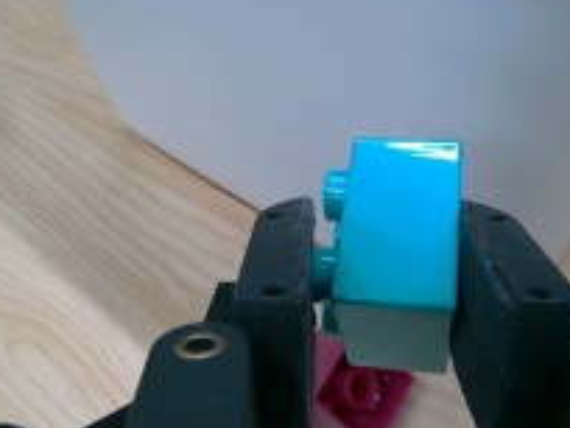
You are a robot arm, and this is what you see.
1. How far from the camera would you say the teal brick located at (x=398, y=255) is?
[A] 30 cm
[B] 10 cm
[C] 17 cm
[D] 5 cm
B
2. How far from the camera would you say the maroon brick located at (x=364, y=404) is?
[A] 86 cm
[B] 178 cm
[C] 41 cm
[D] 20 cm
D
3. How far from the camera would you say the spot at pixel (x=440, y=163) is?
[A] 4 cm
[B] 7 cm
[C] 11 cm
C
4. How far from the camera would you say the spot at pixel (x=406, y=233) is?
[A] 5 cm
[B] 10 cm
B
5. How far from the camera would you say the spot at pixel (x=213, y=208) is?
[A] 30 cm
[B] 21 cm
A
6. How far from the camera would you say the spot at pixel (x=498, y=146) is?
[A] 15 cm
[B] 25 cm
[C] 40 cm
A
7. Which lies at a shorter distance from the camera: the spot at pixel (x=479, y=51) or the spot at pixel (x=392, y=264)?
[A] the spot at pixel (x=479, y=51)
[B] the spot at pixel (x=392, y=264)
B
